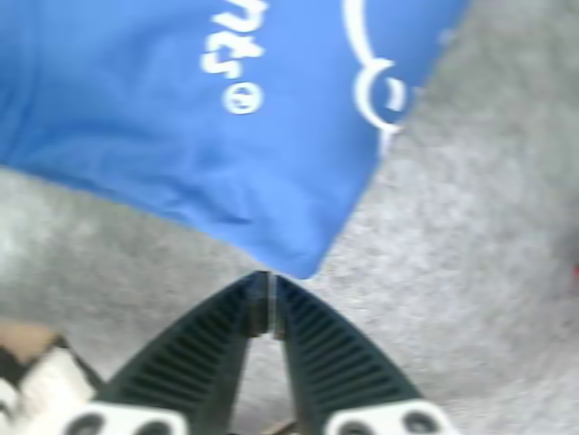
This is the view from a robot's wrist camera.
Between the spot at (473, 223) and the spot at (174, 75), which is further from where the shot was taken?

The spot at (473, 223) is deeper.

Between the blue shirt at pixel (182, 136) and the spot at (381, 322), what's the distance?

Approximately 6.1 inches.

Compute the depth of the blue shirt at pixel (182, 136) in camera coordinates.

About 7.7 inches.

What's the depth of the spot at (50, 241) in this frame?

The camera is 8.1 inches from the spot at (50, 241).

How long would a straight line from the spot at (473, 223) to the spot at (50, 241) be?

About 8.5 inches.

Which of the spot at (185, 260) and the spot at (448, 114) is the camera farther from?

Probably the spot at (185, 260).

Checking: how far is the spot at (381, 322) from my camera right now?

That's 9.7 inches.

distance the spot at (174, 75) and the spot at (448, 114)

The distance is about 5.0 inches.

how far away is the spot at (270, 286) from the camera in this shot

Somewhere near 5.0 inches.

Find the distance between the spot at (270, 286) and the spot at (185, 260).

Looks like 4.6 inches.

